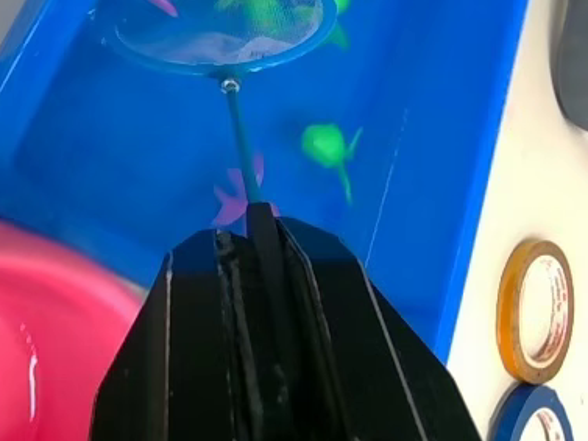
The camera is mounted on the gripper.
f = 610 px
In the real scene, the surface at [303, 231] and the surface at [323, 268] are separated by 0.4 in, point to point.
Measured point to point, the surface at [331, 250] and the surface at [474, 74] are 9.7 in apart.
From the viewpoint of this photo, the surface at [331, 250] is 3.1 in away.
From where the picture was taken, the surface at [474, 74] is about 11.8 in away.
